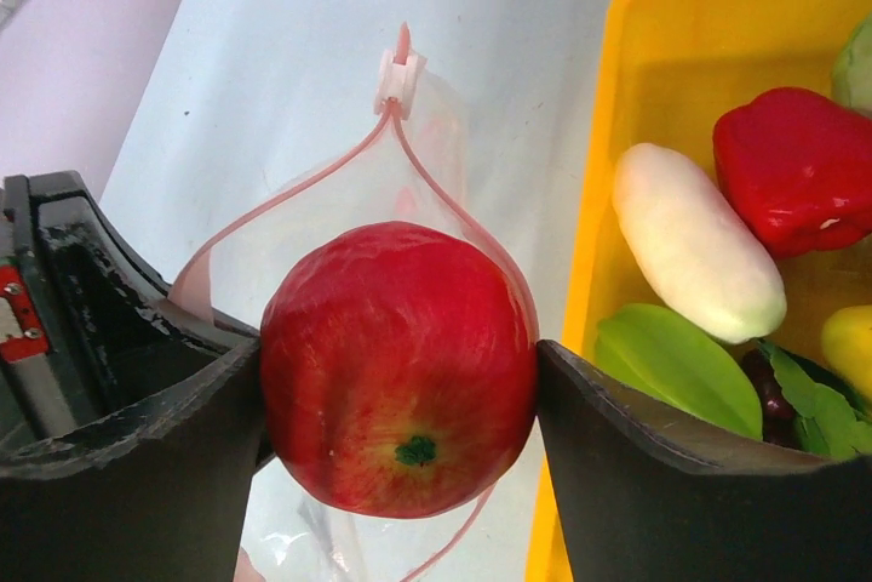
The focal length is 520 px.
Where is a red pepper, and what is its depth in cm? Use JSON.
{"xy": [807, 164], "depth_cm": 25.8}
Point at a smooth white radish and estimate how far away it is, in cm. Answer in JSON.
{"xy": [695, 255], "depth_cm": 27.8}
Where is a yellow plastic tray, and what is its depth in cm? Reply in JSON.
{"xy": [661, 73], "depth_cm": 35.6}
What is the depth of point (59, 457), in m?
0.07
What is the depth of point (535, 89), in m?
0.40
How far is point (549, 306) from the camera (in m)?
0.36
